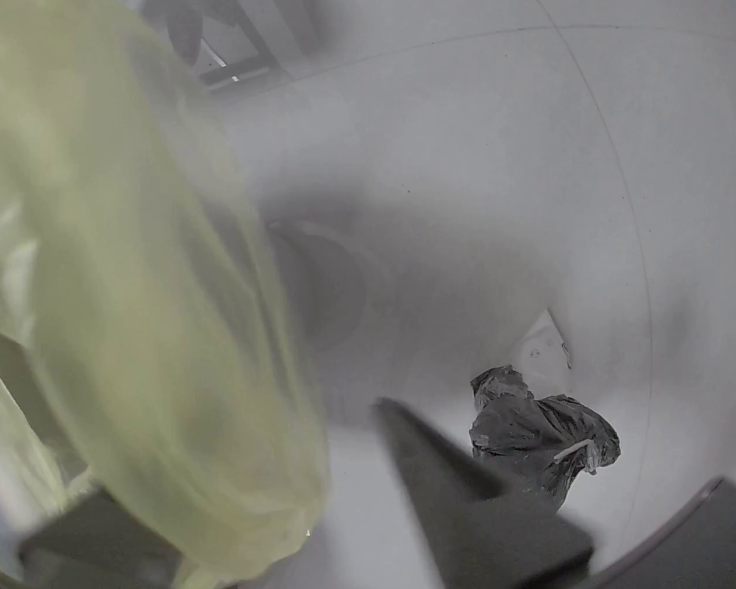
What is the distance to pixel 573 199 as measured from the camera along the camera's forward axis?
28.5 centimetres

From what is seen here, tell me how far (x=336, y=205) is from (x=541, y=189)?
0.217 meters

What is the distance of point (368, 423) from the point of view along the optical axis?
12.72 inches

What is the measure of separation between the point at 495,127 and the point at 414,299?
0.201m

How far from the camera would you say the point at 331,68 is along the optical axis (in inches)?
12.06

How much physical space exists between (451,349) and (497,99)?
270mm

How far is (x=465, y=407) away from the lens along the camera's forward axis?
12.16 inches

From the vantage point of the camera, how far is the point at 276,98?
12.45 inches

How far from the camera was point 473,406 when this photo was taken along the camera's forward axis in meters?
0.308

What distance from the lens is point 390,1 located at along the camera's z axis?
29.2 centimetres

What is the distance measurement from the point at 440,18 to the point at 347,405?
473 mm

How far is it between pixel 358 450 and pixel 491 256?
0.809 ft

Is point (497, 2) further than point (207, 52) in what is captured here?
No

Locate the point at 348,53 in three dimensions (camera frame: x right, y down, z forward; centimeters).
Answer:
(-1.1, -29.3, 30.3)

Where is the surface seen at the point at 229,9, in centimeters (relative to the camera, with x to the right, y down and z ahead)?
(-20.0, -45.7, 31.8)

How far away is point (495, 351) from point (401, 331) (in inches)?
3.83

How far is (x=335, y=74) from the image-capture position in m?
0.306

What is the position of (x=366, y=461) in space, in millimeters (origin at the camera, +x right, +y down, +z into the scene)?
(5, 187, 325)

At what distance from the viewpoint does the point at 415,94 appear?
11.72 inches
